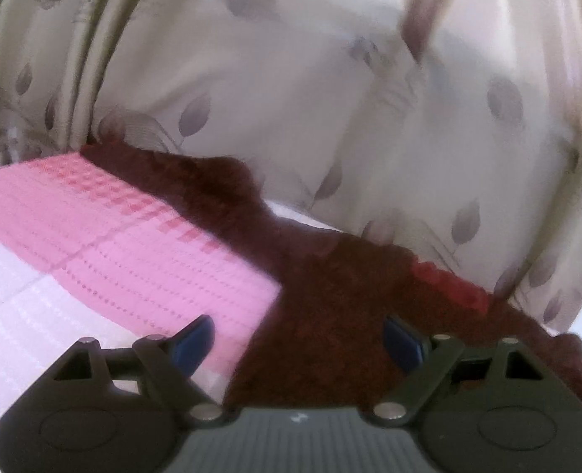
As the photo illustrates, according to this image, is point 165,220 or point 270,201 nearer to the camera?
point 165,220

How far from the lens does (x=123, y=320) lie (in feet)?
0.599

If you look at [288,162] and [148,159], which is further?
[288,162]

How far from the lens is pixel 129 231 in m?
0.273

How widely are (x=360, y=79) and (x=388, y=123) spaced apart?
0.267 feet

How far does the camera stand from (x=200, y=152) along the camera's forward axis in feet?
1.699

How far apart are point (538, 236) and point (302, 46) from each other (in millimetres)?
543

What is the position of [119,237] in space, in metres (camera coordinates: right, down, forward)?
(-0.159, 0.000, 0.260)

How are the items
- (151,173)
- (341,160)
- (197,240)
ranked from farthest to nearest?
(341,160), (151,173), (197,240)

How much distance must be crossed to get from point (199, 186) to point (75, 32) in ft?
1.413

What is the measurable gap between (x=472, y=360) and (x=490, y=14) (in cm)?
58.4

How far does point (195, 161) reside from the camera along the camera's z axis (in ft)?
1.412

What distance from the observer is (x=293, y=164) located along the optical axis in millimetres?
498

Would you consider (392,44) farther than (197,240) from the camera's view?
Yes

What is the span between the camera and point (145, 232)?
28.3 cm

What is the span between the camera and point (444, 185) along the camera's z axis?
18.84 inches

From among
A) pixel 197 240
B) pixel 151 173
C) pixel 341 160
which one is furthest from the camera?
pixel 341 160

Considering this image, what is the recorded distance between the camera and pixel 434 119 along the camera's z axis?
1.457ft

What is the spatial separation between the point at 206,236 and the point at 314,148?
249 millimetres

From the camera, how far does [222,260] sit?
0.958ft

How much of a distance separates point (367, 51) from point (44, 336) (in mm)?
525

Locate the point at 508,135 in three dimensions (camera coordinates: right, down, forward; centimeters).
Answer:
(37.1, -17.8, 42.5)

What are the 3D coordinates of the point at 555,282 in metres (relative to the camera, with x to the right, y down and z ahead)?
(0.538, 0.088, 0.465)
